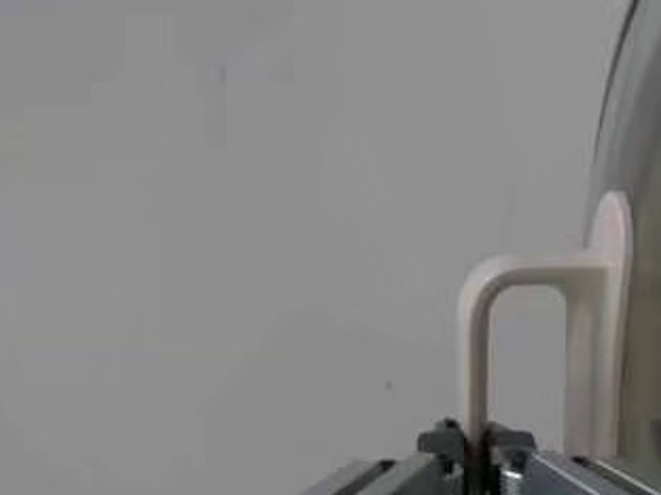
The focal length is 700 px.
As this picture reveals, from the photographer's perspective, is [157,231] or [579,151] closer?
[579,151]

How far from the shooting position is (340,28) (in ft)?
1.684

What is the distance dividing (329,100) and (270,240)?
4.39 inches

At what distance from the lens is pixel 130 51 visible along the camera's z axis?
1.743ft

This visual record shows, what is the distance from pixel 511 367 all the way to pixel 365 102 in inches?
8.98

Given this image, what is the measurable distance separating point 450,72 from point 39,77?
0.296m

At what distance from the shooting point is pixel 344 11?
0.512 m

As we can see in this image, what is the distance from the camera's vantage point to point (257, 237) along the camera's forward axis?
1.744ft

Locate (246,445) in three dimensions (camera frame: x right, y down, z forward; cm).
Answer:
(-6.2, 15.3, 54.7)

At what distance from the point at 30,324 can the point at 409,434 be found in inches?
11.73

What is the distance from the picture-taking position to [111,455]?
561 millimetres

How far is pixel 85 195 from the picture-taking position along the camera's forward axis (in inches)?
21.42

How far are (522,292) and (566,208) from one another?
2.85 inches

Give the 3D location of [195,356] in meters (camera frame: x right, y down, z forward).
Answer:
(-0.099, 0.083, 0.546)

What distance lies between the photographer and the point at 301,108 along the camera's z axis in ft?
1.709

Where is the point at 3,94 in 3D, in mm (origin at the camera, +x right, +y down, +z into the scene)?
(-231, -109, 543)

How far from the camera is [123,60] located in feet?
1.748

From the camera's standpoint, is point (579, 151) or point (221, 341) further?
point (221, 341)

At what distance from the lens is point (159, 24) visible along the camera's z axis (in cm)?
52.7

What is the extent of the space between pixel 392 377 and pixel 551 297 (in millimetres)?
137
